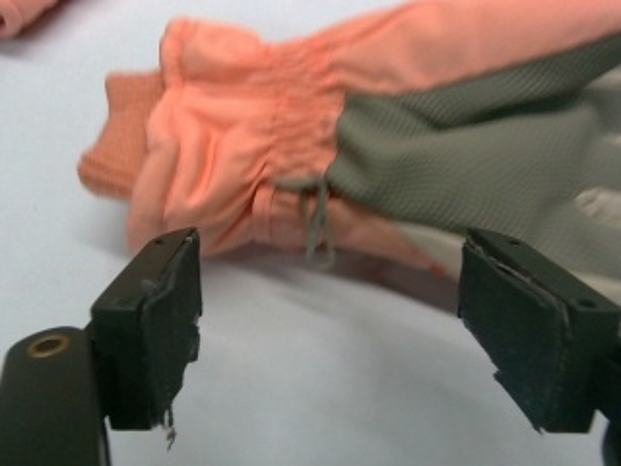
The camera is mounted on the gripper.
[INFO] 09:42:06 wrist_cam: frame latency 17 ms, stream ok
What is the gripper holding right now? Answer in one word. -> Nothing
Which is the closer of the two, the point at (596, 336) or the point at (121, 191)? -> the point at (596, 336)
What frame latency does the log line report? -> 17 ms
Can you measure the gathered cuff near (204, 146) to the point at (206, 206)? Round it. -> roughly 2 cm
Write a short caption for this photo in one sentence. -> An open black gripper hovers near an orange and grey-green garment on a pale surface.
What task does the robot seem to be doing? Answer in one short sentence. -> It seems to be getting ready to handle a piece of clothing on a table.
